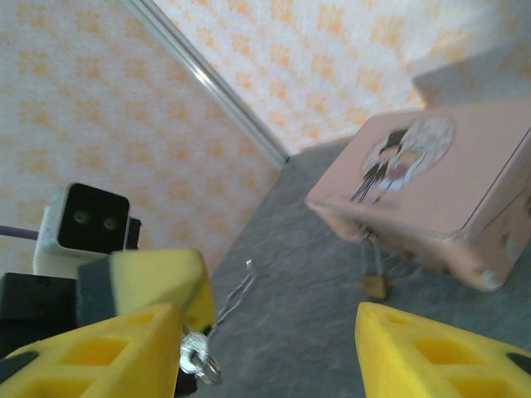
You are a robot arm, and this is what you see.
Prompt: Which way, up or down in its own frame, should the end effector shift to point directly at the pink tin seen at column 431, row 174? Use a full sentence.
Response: In the gripper frame, pointing straight at the pink tin seen at column 431, row 174 requires the gripper to move down.

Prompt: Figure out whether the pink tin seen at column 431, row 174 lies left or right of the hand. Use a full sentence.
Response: The pink tin seen at column 431, row 174 lies to the gripper's right.

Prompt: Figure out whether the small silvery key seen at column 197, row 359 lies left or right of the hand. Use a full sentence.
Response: The small silvery key seen at column 197, row 359 lies to the gripper's left.

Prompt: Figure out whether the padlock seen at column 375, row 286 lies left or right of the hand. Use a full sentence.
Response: The padlock seen at column 375, row 286 lies to the gripper's right.

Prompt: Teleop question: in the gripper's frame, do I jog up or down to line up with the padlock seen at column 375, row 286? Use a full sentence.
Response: In the gripper's own frame, pointing straight at the padlock seen at column 375, row 286 requires the gripper to move down.

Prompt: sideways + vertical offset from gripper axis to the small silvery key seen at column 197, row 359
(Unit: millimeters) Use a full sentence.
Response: To center the small silvery key seen at column 197, row 359 on the tool axis, the gripper moves 33 millimeters to the left and 61 millimeters down.

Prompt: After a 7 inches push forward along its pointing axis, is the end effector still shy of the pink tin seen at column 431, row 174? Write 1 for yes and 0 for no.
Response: 1

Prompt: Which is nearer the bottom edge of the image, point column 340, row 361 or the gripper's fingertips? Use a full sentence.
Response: Point column 340, row 361 is nearer the bottom of the image than the gripper's fingertips.

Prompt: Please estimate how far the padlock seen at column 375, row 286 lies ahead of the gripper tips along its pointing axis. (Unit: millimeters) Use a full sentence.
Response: Projected onto the approach axis, the distance from the fingertips to the padlock seen at column 375, row 286 comes to 219 millimeters.

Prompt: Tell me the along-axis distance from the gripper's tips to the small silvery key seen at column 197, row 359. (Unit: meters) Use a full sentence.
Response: Along where the gripper points, the separation between its tips and the small silvery key seen at column 197, row 359 is 0.033 meters.

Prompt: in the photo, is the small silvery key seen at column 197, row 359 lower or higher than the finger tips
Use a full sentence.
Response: The small silvery key seen at column 197, row 359 is lower in the photo.

